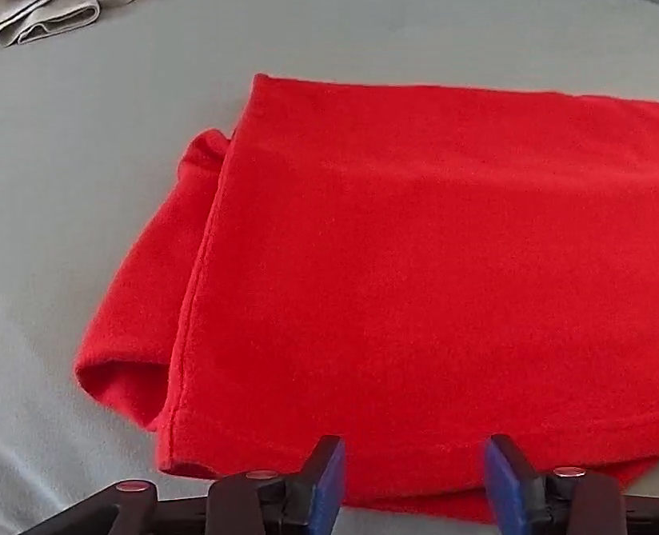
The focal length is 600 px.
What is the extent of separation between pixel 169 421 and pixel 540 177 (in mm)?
213

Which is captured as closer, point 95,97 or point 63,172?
point 63,172

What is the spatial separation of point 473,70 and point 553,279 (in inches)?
8.78

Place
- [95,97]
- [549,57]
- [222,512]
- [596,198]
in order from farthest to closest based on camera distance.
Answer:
[549,57] > [95,97] > [596,198] > [222,512]

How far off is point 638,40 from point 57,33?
0.51 meters

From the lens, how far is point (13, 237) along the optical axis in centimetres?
25.8

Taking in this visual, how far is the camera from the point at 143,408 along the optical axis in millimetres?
187

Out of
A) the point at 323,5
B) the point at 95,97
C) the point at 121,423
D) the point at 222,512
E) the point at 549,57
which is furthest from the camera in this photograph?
the point at 323,5

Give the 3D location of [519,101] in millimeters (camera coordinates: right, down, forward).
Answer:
(117, -106, 351)

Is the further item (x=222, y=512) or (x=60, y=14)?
(x=60, y=14)

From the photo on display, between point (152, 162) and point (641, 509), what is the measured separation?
283mm

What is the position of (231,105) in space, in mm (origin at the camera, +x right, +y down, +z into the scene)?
(-62, -98, 352)

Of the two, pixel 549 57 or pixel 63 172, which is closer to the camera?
pixel 63 172

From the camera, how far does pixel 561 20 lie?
46.8cm

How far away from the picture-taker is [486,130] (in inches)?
12.95

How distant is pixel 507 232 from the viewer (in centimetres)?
24.6

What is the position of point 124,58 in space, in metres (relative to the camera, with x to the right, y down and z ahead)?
(-0.156, -0.155, 0.406)

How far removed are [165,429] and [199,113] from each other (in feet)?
0.75

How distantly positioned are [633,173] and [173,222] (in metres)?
0.24

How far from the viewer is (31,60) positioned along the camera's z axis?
41.6cm

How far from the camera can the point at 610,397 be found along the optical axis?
0.19m

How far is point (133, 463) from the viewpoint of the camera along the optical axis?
0.625 feet

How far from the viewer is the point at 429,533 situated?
16.8 cm
